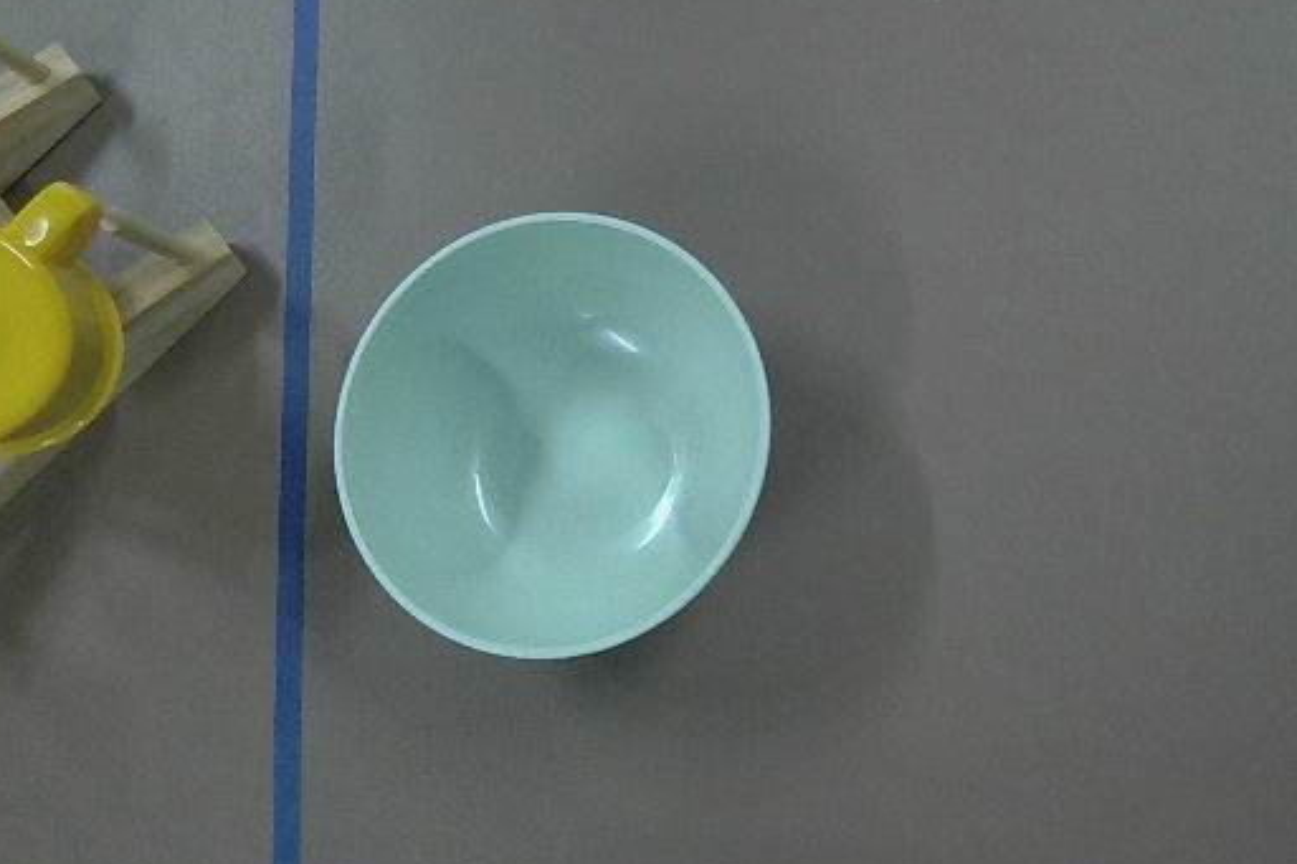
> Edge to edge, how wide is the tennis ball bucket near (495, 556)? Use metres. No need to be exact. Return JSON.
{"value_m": null}
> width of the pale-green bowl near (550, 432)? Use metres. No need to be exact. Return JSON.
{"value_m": 0.13}
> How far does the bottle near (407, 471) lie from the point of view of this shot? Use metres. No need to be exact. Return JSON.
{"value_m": null}
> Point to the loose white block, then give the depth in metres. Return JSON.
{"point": null, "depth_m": null}
